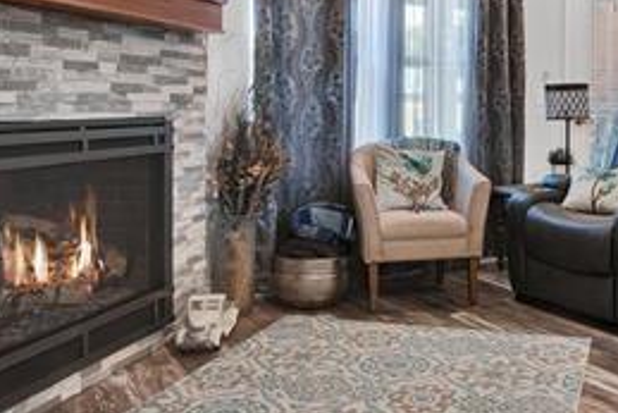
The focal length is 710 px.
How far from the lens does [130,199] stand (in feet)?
11.0

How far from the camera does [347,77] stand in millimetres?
4148

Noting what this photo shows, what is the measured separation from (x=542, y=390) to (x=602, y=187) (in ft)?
4.26

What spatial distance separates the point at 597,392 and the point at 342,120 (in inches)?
85.1

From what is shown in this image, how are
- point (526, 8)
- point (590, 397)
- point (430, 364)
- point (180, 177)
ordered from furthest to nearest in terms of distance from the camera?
point (526, 8)
point (180, 177)
point (430, 364)
point (590, 397)

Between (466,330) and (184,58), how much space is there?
184 cm

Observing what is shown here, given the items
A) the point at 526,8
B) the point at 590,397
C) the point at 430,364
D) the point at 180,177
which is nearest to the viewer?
the point at 590,397

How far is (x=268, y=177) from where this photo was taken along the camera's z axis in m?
3.86

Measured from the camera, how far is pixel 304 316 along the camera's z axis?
3.80m

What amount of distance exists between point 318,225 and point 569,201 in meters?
1.38

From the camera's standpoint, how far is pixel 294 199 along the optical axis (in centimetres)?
419

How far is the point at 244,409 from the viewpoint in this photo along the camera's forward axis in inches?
107

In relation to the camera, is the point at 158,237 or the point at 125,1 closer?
the point at 125,1

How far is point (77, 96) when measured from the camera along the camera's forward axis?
2941mm

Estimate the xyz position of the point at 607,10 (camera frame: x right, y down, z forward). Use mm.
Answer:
(2231, -1464, 4927)

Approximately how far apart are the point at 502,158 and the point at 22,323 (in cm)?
285

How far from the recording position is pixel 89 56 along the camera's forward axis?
2982 millimetres

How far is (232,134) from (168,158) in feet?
1.92

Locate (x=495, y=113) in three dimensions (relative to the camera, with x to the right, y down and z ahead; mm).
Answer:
(1207, -598, 4503)

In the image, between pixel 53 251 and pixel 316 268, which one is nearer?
pixel 53 251

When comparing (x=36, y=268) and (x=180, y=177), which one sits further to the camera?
(x=180, y=177)

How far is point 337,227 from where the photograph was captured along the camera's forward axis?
407 centimetres

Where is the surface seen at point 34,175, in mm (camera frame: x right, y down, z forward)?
(-938, -134, 2880)
